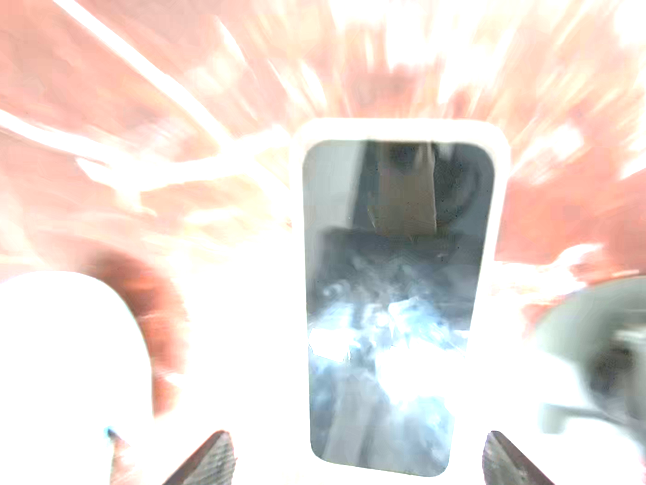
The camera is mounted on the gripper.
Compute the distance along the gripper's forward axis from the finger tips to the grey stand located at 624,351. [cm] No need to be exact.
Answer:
4 cm
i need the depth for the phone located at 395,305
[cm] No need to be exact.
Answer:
13 cm
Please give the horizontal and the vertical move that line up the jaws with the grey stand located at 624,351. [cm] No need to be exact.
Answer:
11 cm to the right, then 1 cm up
